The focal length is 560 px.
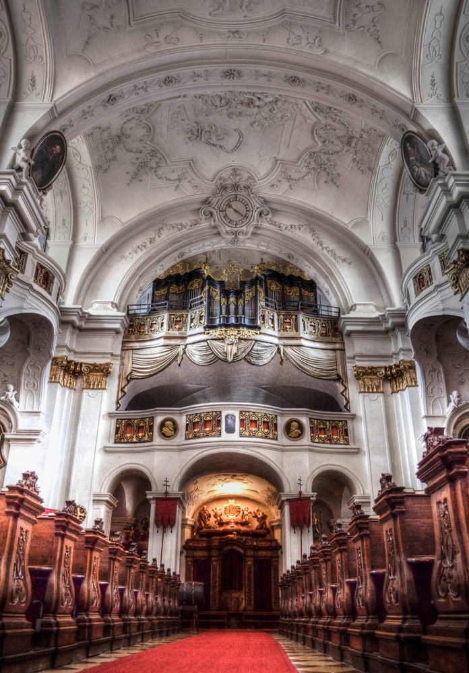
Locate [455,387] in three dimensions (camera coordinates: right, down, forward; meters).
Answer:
(4.63, 1.08, 11.60)

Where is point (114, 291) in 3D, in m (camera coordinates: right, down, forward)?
(-3.32, -1.24, 15.34)

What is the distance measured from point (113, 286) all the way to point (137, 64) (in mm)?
5989

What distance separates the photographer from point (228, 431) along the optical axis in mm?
14078

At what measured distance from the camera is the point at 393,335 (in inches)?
572

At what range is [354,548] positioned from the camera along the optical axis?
539 cm

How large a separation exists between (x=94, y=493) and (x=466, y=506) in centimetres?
1137

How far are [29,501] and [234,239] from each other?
13023 mm

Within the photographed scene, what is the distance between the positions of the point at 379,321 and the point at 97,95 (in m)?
8.74

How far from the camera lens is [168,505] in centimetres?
1359

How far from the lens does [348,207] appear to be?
15359 mm

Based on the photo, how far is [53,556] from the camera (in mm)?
4973

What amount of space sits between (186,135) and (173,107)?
0.93 metres

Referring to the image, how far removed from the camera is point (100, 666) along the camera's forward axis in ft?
14.7

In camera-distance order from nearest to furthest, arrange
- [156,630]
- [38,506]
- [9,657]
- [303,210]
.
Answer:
1. [9,657]
2. [38,506]
3. [156,630]
4. [303,210]

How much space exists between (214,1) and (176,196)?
18.7 feet

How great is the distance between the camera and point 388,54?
35.8 ft

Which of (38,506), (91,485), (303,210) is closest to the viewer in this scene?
(38,506)

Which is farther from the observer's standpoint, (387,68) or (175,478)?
(175,478)

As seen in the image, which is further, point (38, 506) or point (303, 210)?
point (303, 210)

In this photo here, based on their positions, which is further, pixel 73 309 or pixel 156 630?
pixel 73 309

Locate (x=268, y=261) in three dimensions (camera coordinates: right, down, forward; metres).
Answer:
(1.14, -2.51, 18.56)

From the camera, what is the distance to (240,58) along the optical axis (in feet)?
38.8
